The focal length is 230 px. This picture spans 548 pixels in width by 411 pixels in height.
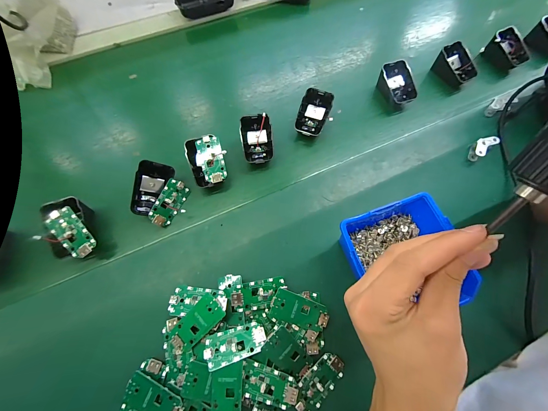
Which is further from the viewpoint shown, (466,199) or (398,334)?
(466,199)

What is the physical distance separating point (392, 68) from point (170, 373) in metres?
0.519

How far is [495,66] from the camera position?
0.424 metres

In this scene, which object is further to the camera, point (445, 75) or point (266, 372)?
point (445, 75)

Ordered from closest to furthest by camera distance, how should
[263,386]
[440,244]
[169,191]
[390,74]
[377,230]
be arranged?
1. [440,244]
2. [263,386]
3. [377,230]
4. [169,191]
5. [390,74]

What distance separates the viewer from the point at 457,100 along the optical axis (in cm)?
39.8

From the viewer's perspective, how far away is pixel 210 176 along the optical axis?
31.3 cm

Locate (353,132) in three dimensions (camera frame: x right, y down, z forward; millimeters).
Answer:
(129, -118, 379)

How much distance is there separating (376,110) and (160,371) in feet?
1.542

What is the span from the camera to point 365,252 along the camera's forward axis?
272 millimetres

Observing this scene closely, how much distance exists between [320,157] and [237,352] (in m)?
0.273

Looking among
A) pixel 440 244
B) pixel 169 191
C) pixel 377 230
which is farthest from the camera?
pixel 169 191

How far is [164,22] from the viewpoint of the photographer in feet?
1.522

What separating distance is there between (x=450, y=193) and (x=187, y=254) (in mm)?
372

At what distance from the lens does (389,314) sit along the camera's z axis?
0.470 feet

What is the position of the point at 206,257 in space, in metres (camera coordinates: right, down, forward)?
(-0.083, 0.065, 0.290)

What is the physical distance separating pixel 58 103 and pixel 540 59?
0.877 m

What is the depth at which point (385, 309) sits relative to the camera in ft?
0.472

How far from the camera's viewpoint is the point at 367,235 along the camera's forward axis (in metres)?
0.281

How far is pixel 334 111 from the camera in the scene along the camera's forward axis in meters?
0.393

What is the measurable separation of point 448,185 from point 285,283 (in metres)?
0.275

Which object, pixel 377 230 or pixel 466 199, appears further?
pixel 466 199

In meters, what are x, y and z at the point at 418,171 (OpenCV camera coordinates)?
(0.213, -0.050, 0.347)
